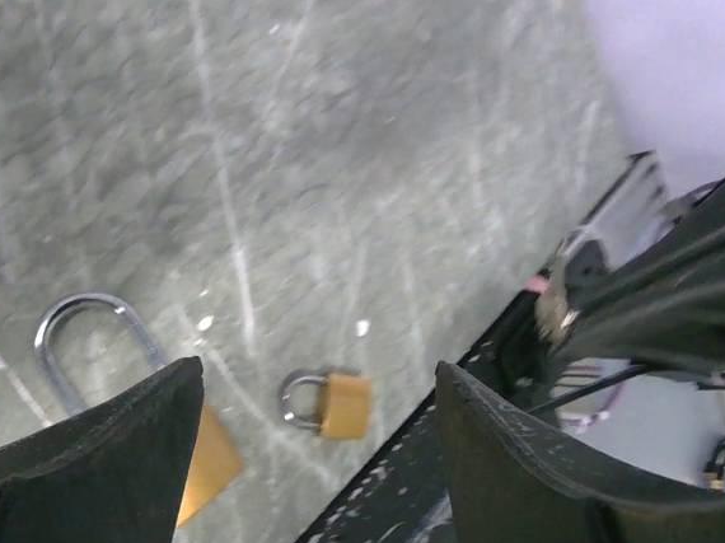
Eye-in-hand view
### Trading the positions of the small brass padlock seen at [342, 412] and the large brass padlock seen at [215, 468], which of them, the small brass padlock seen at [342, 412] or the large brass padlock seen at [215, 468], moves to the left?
the small brass padlock

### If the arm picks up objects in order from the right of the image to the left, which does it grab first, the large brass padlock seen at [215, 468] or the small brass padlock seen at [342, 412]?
the small brass padlock

